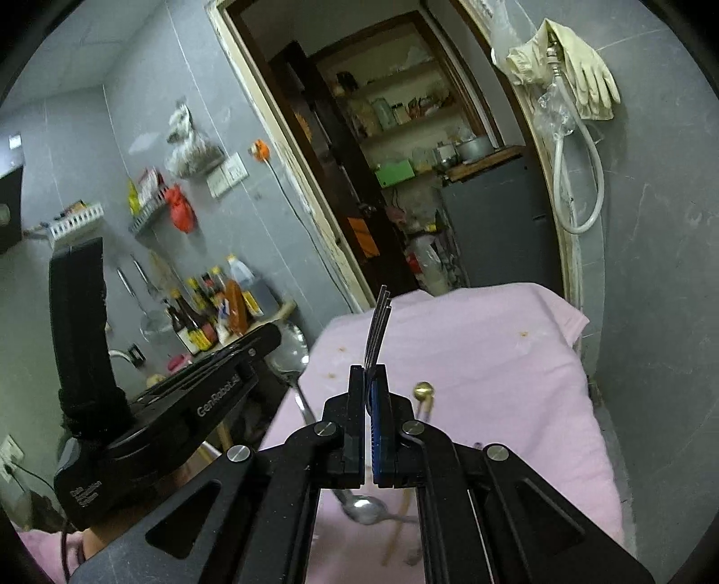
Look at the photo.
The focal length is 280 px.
**Question:** is pixel <159, 248> more distant from the lens than pixel <413, 319>
Reply YES or NO.
**Answer:** YES

**Question:** Pixel <363, 274> vs pixel <512, 445>: is the first one farther from the camera? Reply YES or NO.
**Answer:** YES

**Question:** Looking at this photo, what's the depth of pixel <420, 355>, in millimetres? Tell me briefly.
**Answer:** Pixel <420, 355> sits about 441 millimeters away.

**Question:** Estimate the true distance between pixel <512, 445> and pixel <363, 274>. [millimetres] Tell me briefly.
**Answer:** Around 754 millimeters, point to point.

**Question:** Assess if pixel <418, 189> is at a larger distance from the camera than pixel <200, 310>. Reply YES or NO.
**Answer:** YES

